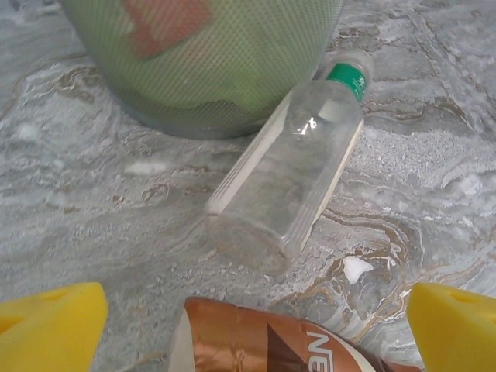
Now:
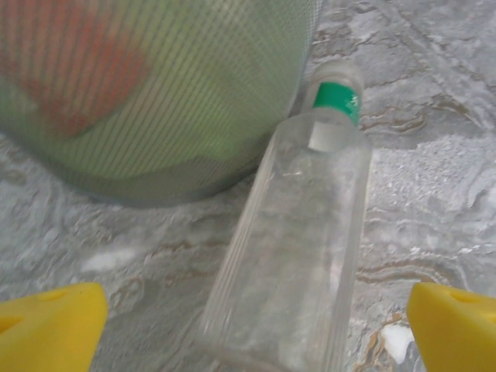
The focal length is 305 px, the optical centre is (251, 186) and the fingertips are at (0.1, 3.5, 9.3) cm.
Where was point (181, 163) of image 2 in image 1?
[215, 102]
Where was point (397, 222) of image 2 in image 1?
[378, 186]
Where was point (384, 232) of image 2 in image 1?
[365, 192]
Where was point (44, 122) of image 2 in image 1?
[131, 43]
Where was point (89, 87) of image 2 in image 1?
[169, 20]
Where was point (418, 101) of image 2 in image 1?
[422, 98]
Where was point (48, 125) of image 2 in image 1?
[132, 46]
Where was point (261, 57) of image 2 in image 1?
[289, 24]
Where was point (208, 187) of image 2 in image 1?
[231, 129]
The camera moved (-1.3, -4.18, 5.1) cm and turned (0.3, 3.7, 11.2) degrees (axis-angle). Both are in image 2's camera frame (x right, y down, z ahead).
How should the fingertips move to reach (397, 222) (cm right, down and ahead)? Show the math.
Same point in image 1: (378, 186)
Lens distortion: small
Without the rotation = (378, 186) rotated by (-0.3, -3.7, -11.2) degrees = (353, 165)
Shift in y = 165 - 222 = -57 px
Pixels from centre = 165 - 186 = -21 px
Depth = (focal length * move down - pixels from centre * move ahead) / shift = (305 * (-4.18) - (-21) * 5.1) / (-57) = (-1274.9 - (-107.1)) / (-57) = -1167.8 / (-57) = 20.5 cm
Right of the camera = (x - centre x) * depth / focal length = (397 - 251) * 20.5 / 305 = 9.8 cm
Down from the camera = (y - centre y) * depth / focal length = (222 - 186) * 20.5 / 305 = 2.4 cm
From the fingertips = (right, down, depth) - fingertips = (9.8, 2.4, 20.5) - (0.1, 3.5, 9.3) = (9.7, -1.1, 11.2) cm
Between the fingers? no
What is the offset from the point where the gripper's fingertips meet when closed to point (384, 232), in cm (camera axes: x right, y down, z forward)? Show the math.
Same point in image 1: (365, 192)
Lens distortion: small
Without the rotation = (365, 192) rotated by (-0.3, -3.7, -11.2) degrees = (342, 174)
Shift in y = 174 - 232 = -58 px
Pixels from centre = 174 - 186 = -12 px
Depth = (focal length * move down - pixels from centre * move ahead) / shift = (305 * (-4.18) - (-12) * 5.1) / (-58) = (-1274.9 - (-61.2)) / (-58) = -1213.7 / (-58) = 20.9 cm
Right of the camera = (x - centre x) * depth / focal length = (384 - 251) * 20.9 / 305 = 9.1 cm
Down from the camera = (y - centre y) * depth / focal length = (232 - 186) * 20.9 / 305 = 3.2 cm
From the fingertips = (right, down, depth) - fingertips = (9.1, 3.2, 20.9) - (0.1, 3.5, 9.3) = (9.0, -0.3, 11.6) cm
Between the fingers? no
